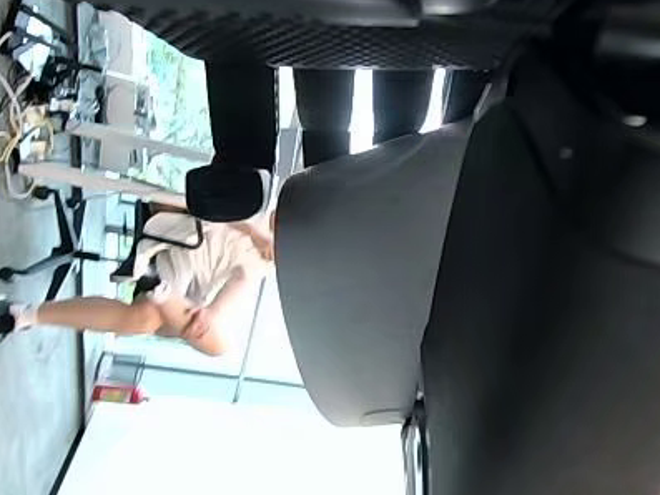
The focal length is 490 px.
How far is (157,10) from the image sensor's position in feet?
0.203

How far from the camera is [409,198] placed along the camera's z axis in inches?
3.66

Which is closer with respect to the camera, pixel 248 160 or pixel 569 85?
pixel 569 85

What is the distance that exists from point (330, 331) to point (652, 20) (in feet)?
0.240

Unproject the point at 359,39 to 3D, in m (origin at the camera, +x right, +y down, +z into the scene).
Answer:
(0.004, -0.029, 0.068)

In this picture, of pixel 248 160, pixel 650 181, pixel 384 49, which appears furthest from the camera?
pixel 248 160

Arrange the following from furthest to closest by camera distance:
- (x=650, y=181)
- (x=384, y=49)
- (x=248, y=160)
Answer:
(x=248, y=160), (x=384, y=49), (x=650, y=181)

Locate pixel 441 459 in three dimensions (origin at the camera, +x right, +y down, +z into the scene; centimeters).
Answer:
(1.5, 2.9, 6.9)

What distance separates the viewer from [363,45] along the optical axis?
7.2 centimetres

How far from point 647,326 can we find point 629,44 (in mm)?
27

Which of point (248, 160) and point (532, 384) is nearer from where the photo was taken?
point (532, 384)

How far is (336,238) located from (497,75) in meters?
0.049

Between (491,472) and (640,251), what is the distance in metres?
0.033

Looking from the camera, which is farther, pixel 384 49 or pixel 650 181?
pixel 384 49

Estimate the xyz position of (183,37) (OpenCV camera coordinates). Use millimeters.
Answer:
(-23, -34, 80)

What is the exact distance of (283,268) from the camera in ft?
0.332

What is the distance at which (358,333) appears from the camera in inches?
3.82

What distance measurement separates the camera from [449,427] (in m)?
0.066

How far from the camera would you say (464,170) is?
0.063m

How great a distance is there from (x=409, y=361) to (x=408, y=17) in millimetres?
65

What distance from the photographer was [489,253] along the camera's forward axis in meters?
0.056

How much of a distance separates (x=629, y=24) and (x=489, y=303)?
1.25 inches

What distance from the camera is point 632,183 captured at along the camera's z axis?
4.1 centimetres
